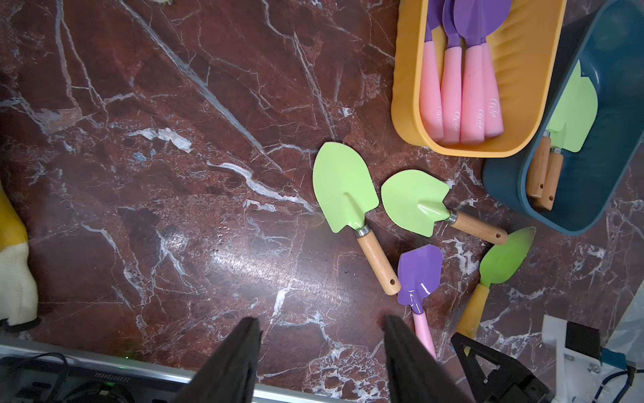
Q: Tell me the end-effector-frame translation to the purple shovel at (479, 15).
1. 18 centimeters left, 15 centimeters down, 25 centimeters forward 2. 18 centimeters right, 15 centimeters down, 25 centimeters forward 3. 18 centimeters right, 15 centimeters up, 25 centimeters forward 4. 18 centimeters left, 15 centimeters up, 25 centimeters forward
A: 3
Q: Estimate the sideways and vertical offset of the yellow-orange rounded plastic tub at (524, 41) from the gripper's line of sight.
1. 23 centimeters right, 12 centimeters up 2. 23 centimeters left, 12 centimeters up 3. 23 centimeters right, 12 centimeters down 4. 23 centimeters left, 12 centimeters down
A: 1
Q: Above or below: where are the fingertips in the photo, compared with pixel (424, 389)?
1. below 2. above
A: 2
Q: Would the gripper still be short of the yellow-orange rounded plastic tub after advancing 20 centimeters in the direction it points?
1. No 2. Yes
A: 2
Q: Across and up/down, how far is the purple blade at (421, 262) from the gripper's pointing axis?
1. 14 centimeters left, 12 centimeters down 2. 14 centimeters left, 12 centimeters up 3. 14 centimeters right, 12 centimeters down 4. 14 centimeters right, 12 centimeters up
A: 3
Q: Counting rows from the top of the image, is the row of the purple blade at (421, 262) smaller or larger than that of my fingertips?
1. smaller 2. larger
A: 1
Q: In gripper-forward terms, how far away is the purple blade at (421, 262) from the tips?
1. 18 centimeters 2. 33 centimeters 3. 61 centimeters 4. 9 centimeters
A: 1
